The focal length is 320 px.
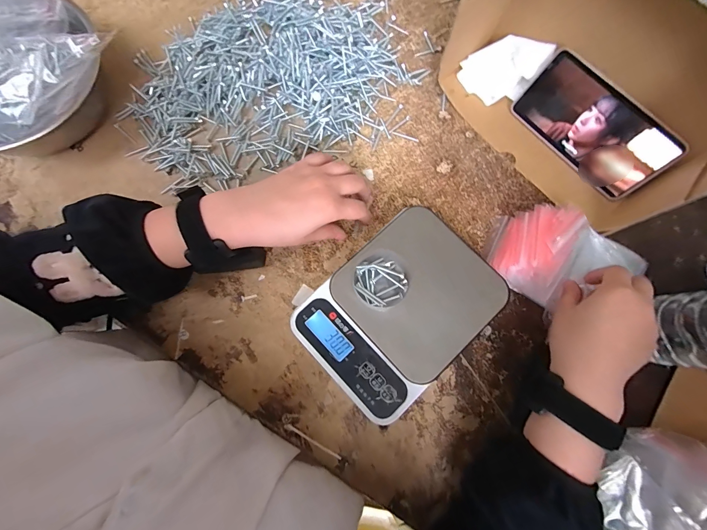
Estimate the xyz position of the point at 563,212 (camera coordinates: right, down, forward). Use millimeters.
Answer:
(228, -57, 344)

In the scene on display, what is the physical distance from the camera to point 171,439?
8.63 inches

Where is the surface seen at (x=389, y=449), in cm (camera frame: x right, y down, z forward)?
(3.6, 18.4, 31.7)

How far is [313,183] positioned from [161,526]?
0.873ft

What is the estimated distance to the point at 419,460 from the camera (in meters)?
0.314

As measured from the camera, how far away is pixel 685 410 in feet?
1.029

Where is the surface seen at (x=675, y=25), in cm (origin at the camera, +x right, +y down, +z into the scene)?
(28.6, -21.3, 28.2)

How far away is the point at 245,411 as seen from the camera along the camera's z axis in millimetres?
325

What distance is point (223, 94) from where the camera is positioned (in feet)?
1.282

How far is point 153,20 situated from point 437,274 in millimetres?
503

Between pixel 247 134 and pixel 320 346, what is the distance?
0.887 feet

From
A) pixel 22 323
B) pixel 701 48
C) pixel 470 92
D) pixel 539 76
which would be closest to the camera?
pixel 22 323

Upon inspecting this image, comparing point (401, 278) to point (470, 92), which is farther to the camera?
point (470, 92)

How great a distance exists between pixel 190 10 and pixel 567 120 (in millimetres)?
505

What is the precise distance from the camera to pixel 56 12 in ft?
1.186

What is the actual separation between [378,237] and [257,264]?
0.134 m

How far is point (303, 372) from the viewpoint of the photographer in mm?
332

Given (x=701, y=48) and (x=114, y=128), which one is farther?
(x=114, y=128)

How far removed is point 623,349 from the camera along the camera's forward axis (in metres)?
0.260

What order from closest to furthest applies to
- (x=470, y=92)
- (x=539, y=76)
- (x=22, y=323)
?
(x=22, y=323)
(x=539, y=76)
(x=470, y=92)

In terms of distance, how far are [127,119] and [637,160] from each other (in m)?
0.591

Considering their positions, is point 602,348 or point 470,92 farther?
point 470,92

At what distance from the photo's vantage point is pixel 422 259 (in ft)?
1.080
